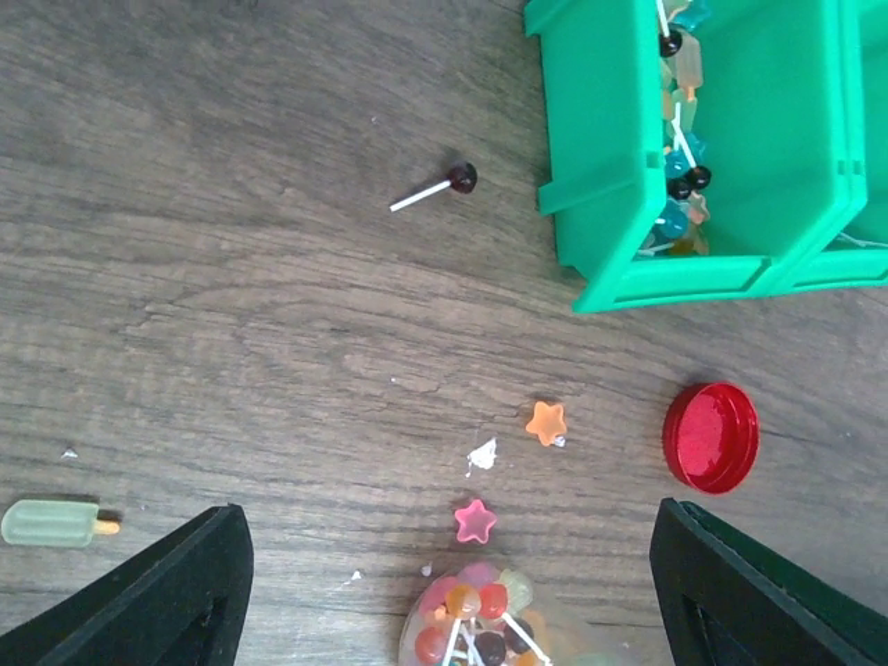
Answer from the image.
If the photo were rotated 90 degrees clockwise, which would be further right: the orange star at <547, 423> or the green popsicle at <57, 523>?
the orange star
If the orange star at <547, 423> were knocked directly away from the green popsicle, would it slide toward the left or right edge of the picture?
right
Which side of the orange star at <547, 423> is the green popsicle not on, right or left?
right
Would the green box at <781, 100> appear on the left or right if this photo were shown mirrored?
left
